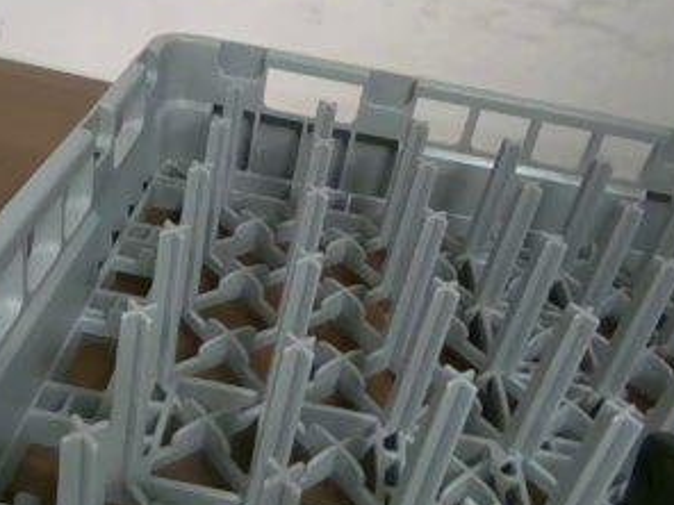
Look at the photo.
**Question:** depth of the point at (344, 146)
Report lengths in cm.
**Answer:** It's roughly 48.5 cm from the lens.

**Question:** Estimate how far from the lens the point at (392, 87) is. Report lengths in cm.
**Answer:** 46.5 cm, roughly.

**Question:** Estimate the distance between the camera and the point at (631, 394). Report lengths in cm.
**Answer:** Maybe 38.9 cm.

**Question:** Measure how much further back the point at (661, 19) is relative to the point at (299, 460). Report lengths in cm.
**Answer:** Around 25.0 cm, I think.

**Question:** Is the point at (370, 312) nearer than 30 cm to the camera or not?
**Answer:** no

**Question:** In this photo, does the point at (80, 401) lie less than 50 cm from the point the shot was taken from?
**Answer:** yes

